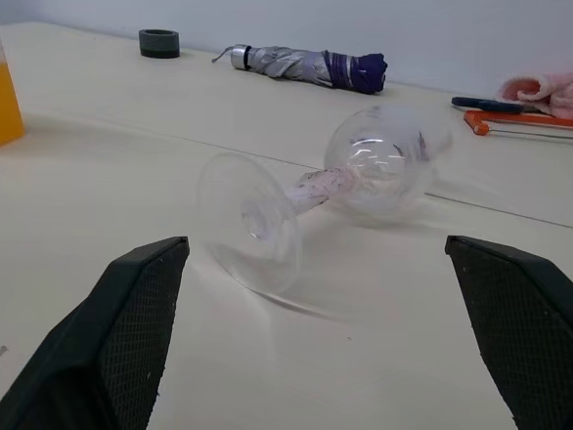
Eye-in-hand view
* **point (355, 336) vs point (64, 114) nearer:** point (355, 336)
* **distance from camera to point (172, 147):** 33.3 cm
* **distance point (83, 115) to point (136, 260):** 36.0 cm
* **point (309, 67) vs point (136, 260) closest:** point (136, 260)
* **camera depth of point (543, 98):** 56.7 cm
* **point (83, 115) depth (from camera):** 37.5 cm
